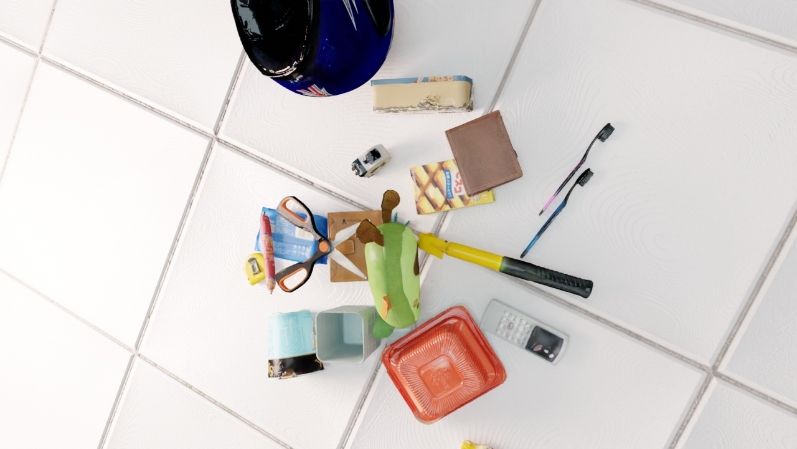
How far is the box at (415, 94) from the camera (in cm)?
99.3
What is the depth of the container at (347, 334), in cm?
103.0
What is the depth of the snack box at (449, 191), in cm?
100.9
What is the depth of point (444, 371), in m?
0.95
